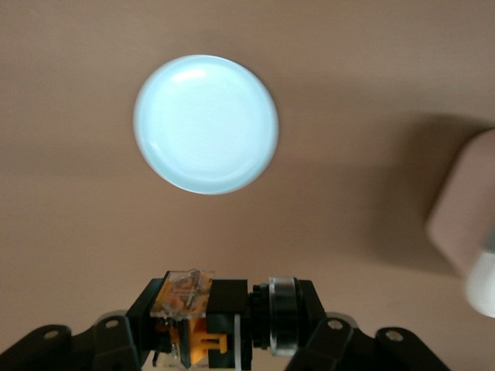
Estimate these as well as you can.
Ignore everything else; how wide is the blue plate at (206,123)?
Somewhere near 19.3 centimeters.
For my depth test, please say which of the blue plate at (206,123) and the orange switch at (199,341) is the farther object.
That's the blue plate.
